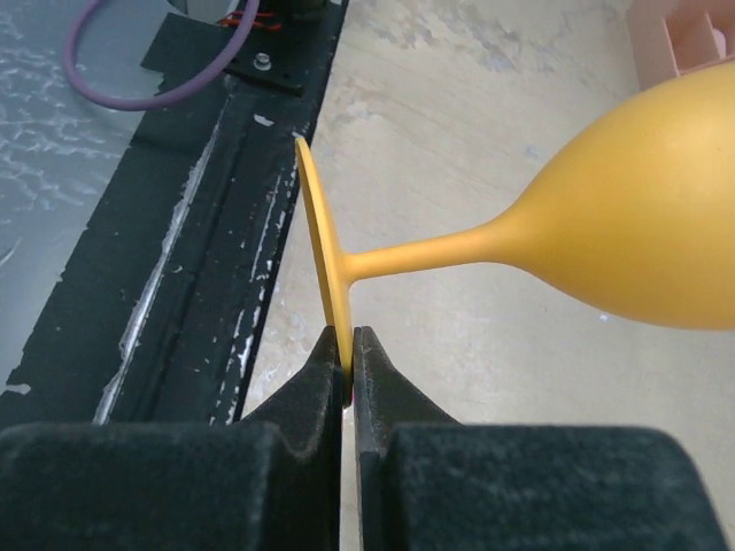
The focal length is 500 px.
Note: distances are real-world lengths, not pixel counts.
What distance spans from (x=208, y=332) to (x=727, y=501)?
33.7cm

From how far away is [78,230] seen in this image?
283mm

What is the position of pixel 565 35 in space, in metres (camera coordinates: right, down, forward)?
(0.208, -0.253, 0.530)

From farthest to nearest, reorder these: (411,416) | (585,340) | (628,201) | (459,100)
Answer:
(459,100) → (585,340) → (628,201) → (411,416)

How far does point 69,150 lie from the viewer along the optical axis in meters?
0.306

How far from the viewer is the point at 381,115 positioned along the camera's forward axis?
0.403 meters

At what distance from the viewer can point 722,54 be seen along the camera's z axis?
1.586ft

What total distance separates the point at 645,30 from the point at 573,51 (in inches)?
3.42

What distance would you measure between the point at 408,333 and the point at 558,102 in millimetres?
293

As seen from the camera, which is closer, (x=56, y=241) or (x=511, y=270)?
(x=56, y=241)

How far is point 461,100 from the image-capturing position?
435mm

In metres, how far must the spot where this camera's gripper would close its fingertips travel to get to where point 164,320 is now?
0.164

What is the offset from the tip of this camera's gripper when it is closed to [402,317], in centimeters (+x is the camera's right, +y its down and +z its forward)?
(2.8, 0.9, 17.0)

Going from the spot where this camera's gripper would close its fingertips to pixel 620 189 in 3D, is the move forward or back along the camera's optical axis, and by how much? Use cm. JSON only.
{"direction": "back", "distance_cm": 2.1}

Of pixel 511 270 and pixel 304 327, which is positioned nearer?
pixel 304 327

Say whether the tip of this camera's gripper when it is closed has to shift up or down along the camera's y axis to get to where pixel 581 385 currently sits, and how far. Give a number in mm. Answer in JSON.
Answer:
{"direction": "down", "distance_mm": 54}

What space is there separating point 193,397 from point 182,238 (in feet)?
0.321

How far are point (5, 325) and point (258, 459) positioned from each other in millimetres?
280

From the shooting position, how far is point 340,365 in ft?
0.368

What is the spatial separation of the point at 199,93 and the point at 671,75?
1.394ft

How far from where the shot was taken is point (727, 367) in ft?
1.203

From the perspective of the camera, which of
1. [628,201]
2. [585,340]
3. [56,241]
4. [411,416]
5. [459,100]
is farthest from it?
[459,100]

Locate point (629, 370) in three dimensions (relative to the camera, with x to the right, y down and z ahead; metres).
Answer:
(0.179, 0.065, 0.344)

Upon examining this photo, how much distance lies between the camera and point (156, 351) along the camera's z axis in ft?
0.865

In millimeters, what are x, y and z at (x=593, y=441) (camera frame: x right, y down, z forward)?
(15, 11, 34)

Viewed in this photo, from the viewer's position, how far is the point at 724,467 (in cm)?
32.5

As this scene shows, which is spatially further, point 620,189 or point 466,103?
point 466,103
